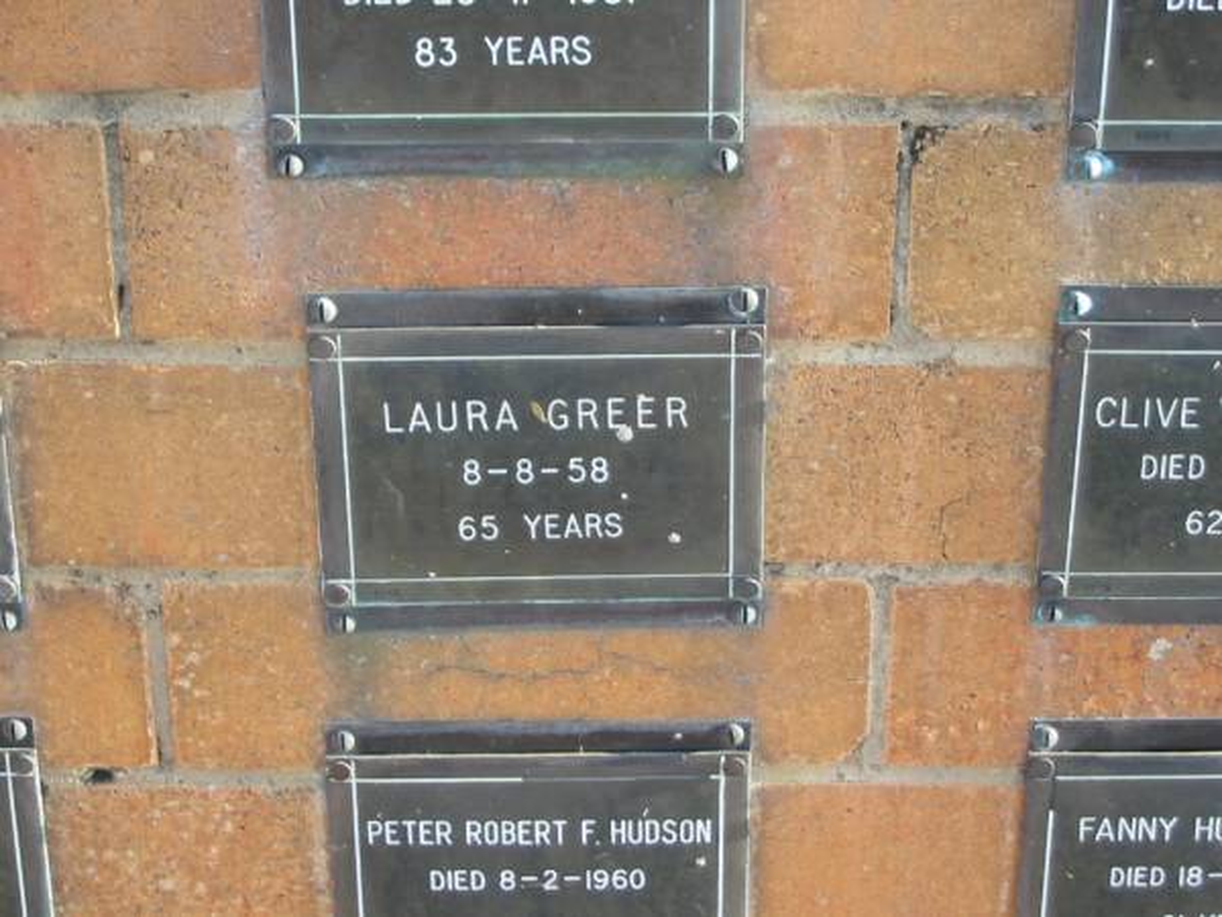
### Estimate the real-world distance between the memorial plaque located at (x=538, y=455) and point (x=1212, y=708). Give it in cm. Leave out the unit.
22.8

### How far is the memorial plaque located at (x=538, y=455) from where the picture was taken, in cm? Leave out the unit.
57.9

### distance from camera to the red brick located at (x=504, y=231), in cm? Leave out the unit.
57.1

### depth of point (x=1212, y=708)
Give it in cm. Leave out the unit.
60.4

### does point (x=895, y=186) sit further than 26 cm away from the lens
yes

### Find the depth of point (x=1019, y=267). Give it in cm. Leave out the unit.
57.3

